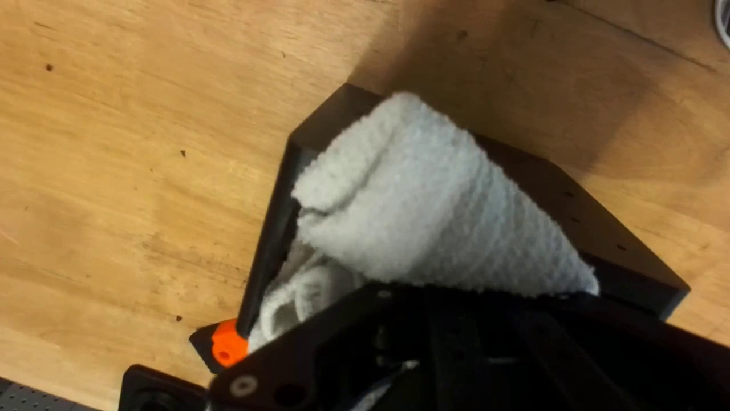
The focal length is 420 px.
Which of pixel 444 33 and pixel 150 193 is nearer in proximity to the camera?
pixel 444 33

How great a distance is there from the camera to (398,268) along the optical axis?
11.4 cm

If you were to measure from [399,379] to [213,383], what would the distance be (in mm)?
39

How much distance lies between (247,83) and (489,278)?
0.20 meters

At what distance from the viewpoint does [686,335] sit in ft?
0.33

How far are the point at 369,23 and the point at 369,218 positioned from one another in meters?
0.16

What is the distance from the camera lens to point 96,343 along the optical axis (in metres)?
0.36

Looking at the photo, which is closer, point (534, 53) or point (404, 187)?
point (404, 187)

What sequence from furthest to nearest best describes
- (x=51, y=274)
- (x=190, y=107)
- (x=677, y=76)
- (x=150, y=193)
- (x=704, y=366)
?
(x=51, y=274), (x=150, y=193), (x=190, y=107), (x=677, y=76), (x=704, y=366)

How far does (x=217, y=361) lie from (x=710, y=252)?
1.176ft

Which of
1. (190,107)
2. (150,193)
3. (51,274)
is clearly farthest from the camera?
(51,274)

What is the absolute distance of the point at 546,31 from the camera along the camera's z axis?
0.22 m

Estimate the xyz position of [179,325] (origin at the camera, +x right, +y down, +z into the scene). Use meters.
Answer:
(-0.153, 0.096, 0.343)

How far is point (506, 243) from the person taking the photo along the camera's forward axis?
0.11 meters

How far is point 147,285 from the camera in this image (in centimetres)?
32.8

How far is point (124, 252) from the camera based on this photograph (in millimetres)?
316

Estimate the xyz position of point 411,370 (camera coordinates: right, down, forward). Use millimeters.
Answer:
(10, 37, 95)

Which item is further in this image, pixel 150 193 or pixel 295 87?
pixel 150 193

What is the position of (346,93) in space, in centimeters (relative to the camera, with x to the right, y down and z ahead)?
(-1.1, -6.1, 22.2)

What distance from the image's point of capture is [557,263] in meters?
0.11

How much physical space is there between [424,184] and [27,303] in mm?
393

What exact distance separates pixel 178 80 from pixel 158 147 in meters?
0.05

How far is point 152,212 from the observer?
0.30 meters
